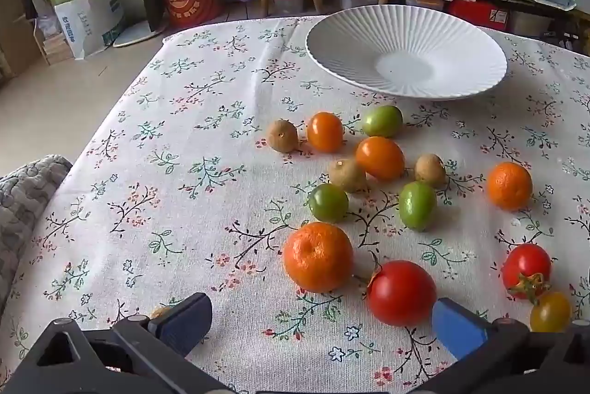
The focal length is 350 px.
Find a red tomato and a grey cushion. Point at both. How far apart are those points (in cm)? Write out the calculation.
Red tomato: pixel (400, 296), depth ≈ 17.8 cm
Grey cushion: pixel (27, 187), depth ≈ 25.1 cm
Offset in the image plane ≈ 34.6 cm
Depth offset = 25.1 - 17.8 = 7.3 cm
Total distance = √(offset in the image plane² + depth offset²) = √(34.6² + 7.3²) = 35.4 cm
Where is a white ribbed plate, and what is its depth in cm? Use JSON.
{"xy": [390, 49], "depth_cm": 35.4}
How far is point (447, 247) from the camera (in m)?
0.225
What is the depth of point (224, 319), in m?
0.203
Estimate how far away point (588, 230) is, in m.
0.228
